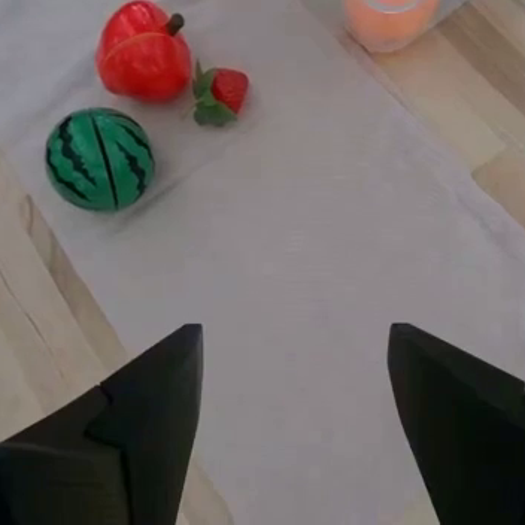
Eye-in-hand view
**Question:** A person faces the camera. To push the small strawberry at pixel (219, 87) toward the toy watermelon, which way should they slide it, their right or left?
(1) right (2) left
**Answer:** (1) right

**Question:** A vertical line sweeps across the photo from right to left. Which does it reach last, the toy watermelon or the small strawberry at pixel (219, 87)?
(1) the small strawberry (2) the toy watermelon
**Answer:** (2) the toy watermelon

